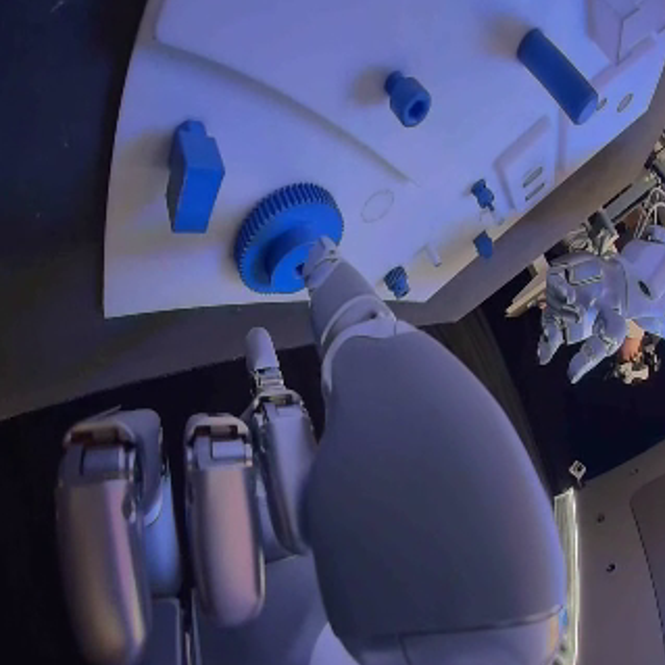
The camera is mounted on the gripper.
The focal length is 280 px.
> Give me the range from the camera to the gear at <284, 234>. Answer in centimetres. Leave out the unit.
13.2
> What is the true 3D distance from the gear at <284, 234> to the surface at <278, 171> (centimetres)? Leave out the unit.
2.4
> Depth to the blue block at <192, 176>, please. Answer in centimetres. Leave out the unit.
7.2
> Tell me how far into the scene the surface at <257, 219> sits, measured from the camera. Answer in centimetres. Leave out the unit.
12.5
